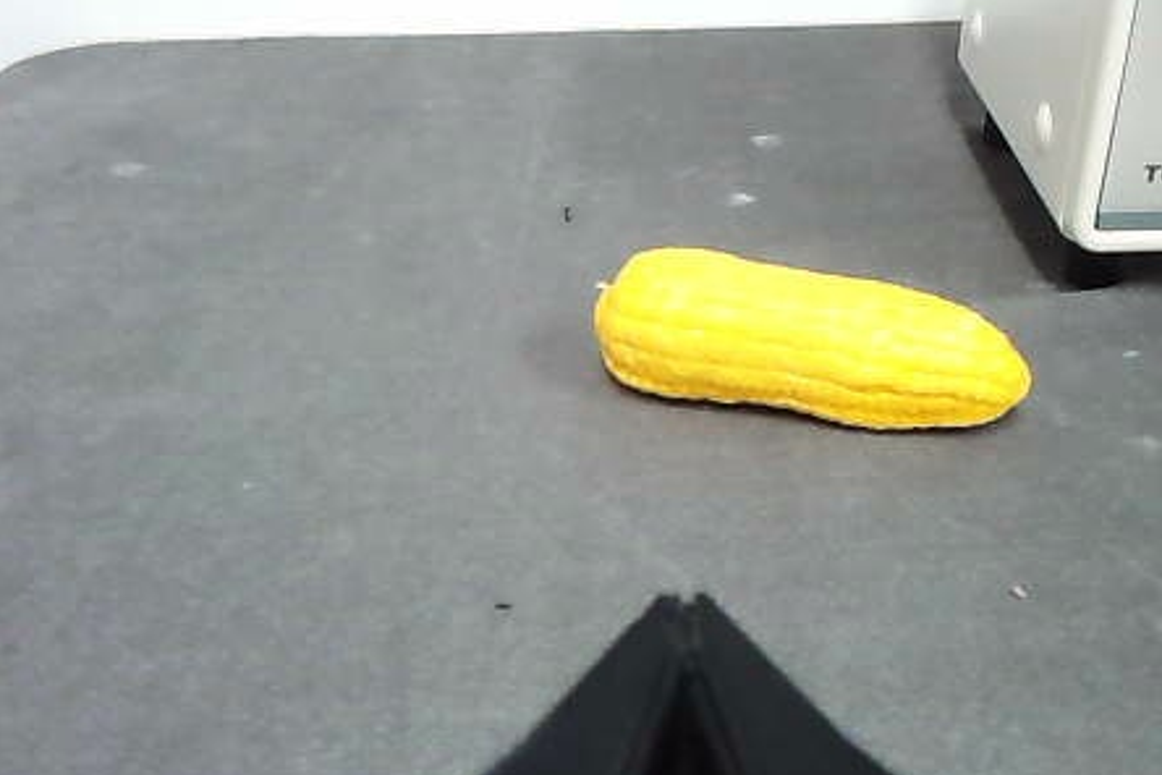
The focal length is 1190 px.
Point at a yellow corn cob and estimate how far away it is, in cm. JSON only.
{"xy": [705, 325], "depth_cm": 36.0}
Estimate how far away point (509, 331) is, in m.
0.424
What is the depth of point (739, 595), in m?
0.306
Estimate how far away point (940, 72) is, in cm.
65.3
